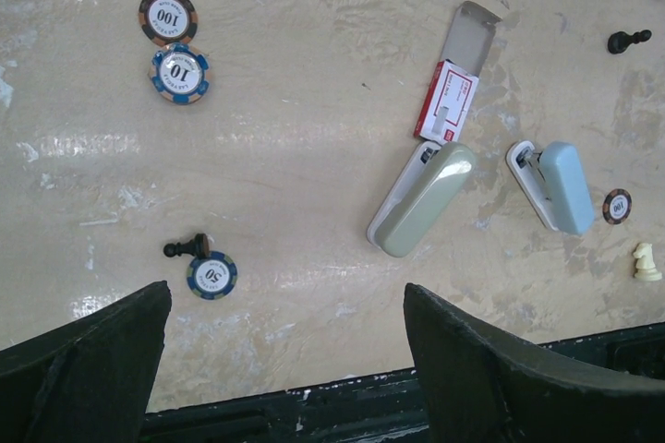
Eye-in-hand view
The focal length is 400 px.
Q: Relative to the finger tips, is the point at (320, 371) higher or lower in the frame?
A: Lower.
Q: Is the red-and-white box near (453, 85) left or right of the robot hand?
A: Right.
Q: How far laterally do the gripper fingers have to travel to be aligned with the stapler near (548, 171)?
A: 220 mm right.
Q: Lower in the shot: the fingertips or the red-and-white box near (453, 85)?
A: The fingertips.
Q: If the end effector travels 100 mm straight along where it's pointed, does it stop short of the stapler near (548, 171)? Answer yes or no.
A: Yes.
